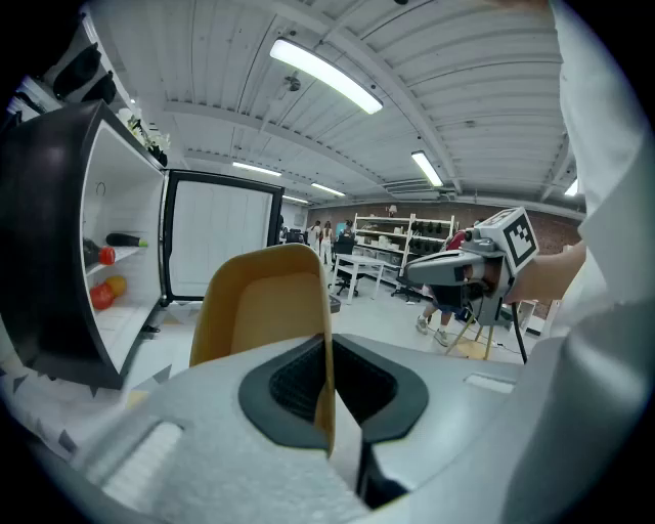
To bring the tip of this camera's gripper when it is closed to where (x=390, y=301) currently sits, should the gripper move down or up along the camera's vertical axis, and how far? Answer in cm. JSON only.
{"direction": "down", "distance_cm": 85.0}

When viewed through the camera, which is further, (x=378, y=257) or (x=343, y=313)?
(x=378, y=257)

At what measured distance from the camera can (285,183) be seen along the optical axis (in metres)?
4.743

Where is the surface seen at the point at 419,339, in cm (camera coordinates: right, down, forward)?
(128.7, 111.5, 180.5)

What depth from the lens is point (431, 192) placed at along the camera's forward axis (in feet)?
10.848

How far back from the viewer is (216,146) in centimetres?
266.8

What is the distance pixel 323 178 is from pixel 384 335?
4358mm

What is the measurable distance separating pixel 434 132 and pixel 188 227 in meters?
2.849

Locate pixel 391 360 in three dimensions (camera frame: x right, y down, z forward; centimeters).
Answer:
(3.3, 5.1, 6.5)

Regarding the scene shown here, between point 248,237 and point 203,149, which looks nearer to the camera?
point 248,237

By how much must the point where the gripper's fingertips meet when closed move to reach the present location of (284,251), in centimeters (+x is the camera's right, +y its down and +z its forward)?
(-4.8, -6.0, 3.4)

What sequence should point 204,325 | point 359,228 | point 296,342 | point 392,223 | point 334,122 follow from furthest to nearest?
point 359,228, point 392,223, point 334,122, point 204,325, point 296,342

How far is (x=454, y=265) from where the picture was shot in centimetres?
17.4

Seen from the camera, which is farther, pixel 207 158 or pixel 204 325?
pixel 207 158

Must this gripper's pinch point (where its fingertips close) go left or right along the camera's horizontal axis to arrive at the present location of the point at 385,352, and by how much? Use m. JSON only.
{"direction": "right", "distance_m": 0.025}

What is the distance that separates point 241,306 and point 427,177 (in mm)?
3465

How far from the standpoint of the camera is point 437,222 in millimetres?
3170

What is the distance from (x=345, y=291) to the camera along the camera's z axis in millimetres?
3216

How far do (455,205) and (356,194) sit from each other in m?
3.053

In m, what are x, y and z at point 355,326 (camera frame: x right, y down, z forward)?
(0.414, 0.950, 2.021)

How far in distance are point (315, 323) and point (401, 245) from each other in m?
4.460

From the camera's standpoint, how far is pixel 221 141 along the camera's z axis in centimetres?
249.2

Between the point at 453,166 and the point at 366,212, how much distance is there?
2.986m

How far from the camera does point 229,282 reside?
15.1cm

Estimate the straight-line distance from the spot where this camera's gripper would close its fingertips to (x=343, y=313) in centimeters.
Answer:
240.6

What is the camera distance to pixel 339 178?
4243 mm

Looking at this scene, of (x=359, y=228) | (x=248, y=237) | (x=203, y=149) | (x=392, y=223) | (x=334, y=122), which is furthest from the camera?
(x=359, y=228)
